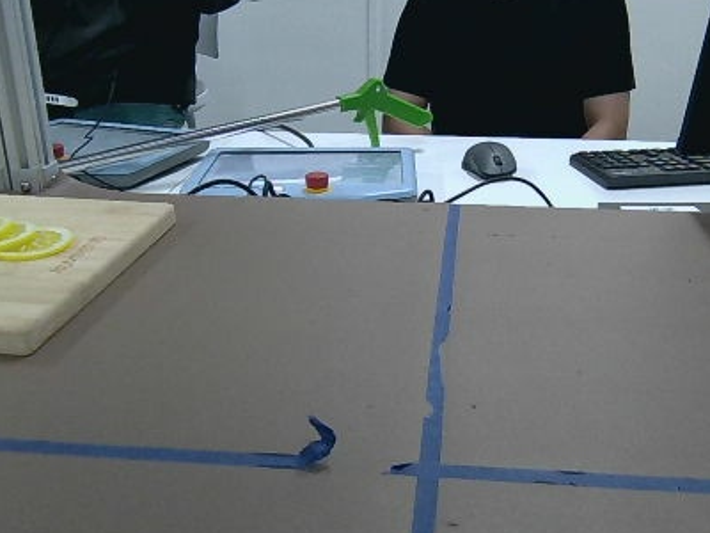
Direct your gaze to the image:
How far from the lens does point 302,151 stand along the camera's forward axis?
120.3 centimetres

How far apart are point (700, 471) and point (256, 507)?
0.21 meters

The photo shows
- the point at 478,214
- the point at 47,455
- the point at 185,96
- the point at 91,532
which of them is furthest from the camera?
the point at 185,96

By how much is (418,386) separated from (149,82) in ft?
4.79

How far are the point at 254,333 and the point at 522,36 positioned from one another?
4.195ft

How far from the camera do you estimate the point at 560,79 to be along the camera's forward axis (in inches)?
63.81

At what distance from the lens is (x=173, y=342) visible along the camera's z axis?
50.4cm

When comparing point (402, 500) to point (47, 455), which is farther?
point (47, 455)

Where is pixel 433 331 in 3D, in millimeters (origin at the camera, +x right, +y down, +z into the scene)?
(50, 41, 513)

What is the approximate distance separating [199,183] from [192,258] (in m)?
0.46

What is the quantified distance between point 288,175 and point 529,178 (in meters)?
0.35

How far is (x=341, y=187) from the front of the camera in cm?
103.9

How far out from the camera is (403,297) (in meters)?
0.56

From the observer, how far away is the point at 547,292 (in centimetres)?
56.5

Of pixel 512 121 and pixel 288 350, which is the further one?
pixel 512 121

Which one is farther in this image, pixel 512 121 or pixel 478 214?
pixel 512 121

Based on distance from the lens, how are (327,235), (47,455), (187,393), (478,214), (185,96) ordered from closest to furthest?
(47,455), (187,393), (327,235), (478,214), (185,96)

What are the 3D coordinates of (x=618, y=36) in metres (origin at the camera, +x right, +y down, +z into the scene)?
(0.513, -0.447, 1.593)

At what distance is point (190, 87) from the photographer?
186.2 cm

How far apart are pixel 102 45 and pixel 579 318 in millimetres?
1395

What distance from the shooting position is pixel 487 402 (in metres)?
0.43

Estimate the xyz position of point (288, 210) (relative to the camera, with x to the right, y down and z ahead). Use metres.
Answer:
(-0.058, -0.049, 0.729)

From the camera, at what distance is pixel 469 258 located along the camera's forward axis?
622 millimetres
